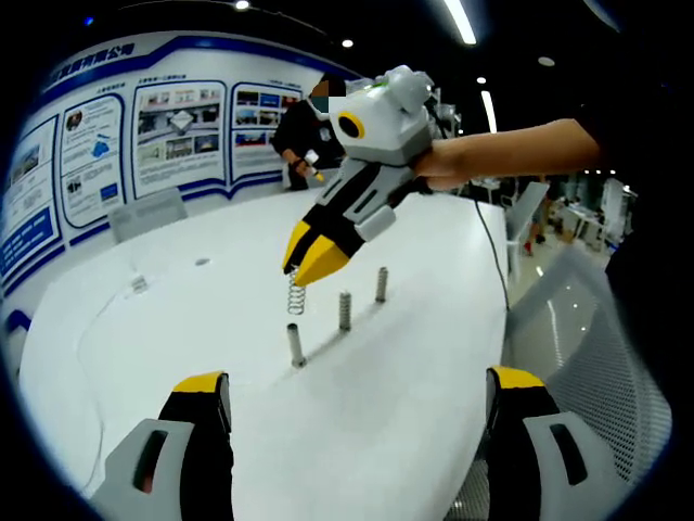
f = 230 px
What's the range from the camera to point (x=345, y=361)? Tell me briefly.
25.5 cm.
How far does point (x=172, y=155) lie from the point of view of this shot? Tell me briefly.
That's 136.8 cm.
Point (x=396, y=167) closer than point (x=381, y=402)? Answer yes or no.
Yes
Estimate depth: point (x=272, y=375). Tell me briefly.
Estimated at 22.8 cm.
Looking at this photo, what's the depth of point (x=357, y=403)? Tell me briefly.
Roughly 20.4 cm from the viewpoint.
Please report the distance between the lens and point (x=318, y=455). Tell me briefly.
The depth is 15.0 cm.
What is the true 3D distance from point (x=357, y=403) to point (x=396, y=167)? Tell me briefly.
Close to 22.5 cm.
